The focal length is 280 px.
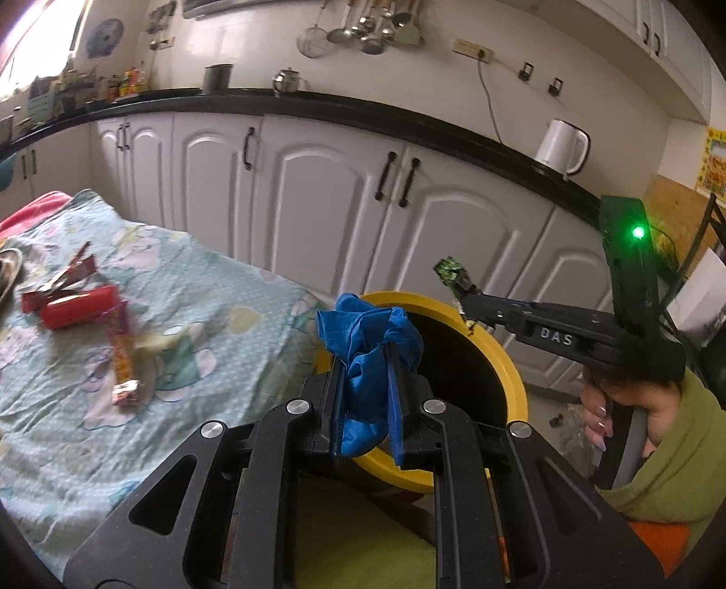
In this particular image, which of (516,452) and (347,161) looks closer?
(516,452)

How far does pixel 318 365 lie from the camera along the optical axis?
0.845 feet

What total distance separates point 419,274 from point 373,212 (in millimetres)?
214

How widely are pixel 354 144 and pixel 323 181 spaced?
132mm

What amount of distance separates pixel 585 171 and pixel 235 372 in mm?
1433

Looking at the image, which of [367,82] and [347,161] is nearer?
[347,161]

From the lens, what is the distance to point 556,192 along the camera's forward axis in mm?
523

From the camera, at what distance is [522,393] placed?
1.005 feet

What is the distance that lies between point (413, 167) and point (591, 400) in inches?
23.57

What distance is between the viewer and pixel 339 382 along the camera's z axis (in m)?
0.10

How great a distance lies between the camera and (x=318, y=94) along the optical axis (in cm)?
102.4

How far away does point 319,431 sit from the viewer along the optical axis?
0.07 meters

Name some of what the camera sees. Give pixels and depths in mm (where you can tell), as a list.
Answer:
- red can (80, 308)
- long candy wrapper (123, 358)
- crumpled blue glove (363, 335): 111 mm
- patterned bedspread (204, 290): 252 mm

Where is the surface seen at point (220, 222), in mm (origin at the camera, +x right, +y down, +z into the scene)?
(-490, -230, 856)

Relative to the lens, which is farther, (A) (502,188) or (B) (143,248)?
(A) (502,188)

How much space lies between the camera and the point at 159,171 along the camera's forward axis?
803 millimetres

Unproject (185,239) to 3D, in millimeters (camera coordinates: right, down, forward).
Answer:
(-220, -61, 294)

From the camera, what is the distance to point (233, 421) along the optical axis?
0.525 feet
